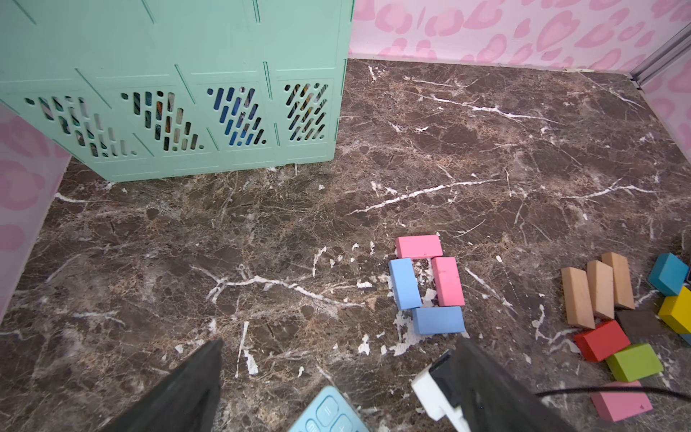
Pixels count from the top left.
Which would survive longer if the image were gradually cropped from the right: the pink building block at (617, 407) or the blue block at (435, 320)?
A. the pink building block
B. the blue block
B
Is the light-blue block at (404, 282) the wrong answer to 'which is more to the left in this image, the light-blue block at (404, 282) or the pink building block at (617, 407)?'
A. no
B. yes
A
